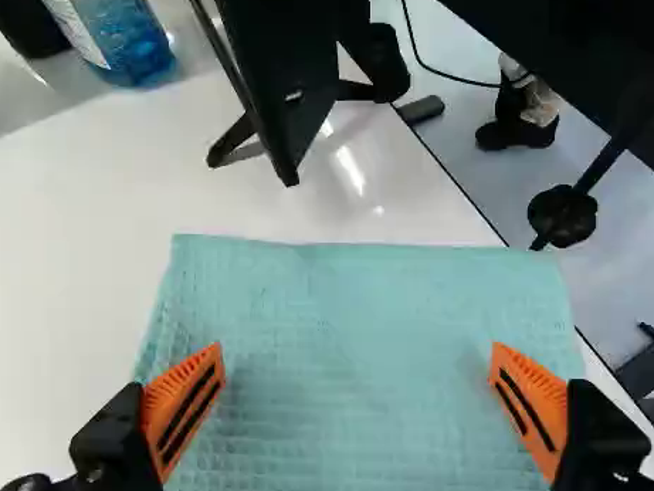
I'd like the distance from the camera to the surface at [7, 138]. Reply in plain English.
0.316 meters, roughly.
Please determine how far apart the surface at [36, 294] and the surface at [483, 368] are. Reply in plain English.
~0.288 meters
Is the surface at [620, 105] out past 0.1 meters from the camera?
Yep
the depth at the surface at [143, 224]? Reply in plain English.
Roughly 0.254 meters from the viewpoint.
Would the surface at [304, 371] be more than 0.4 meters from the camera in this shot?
Nope
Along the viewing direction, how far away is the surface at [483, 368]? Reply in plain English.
About 0.177 meters from the camera.
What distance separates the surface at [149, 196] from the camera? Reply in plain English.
Maybe 0.267 meters.
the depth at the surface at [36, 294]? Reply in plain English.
About 0.236 meters.
